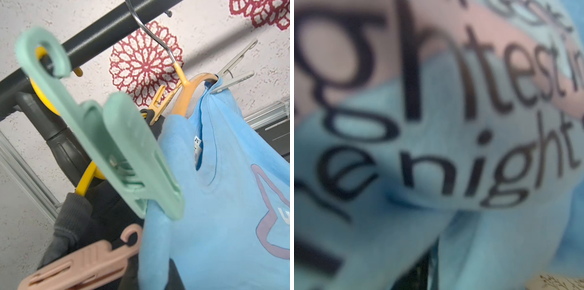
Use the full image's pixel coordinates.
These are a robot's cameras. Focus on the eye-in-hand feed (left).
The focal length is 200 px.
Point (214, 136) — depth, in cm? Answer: 25.5 cm.
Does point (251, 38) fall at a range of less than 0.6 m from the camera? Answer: Yes.
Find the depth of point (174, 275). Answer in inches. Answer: 3.0 in.
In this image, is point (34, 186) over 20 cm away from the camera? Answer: Yes.
